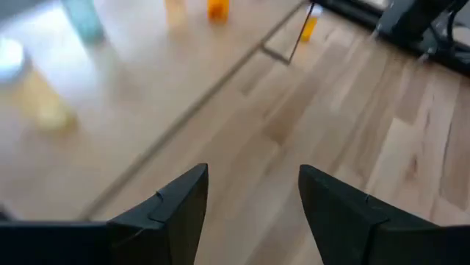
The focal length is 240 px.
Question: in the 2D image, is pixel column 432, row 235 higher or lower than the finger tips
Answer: lower

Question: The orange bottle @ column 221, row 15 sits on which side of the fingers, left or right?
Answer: left

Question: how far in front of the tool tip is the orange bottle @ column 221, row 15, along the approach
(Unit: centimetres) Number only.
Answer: 19

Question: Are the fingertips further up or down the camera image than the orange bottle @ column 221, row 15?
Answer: down

